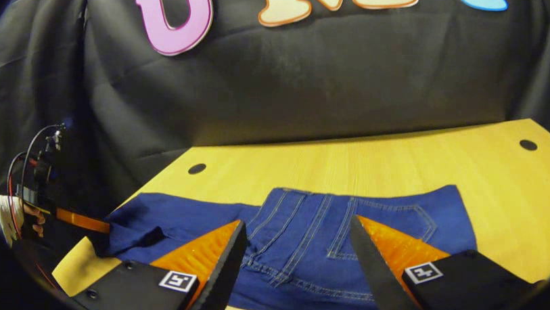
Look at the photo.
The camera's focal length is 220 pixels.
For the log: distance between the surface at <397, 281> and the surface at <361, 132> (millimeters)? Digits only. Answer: 501
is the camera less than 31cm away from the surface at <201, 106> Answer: no
